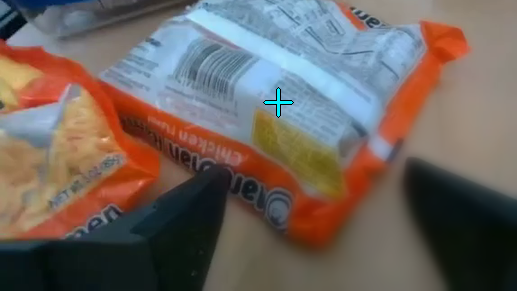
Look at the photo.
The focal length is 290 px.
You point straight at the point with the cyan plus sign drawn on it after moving 1.4 centimetres to the left and 2.8 centimetres up.
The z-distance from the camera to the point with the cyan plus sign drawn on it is 10.1 centimetres.
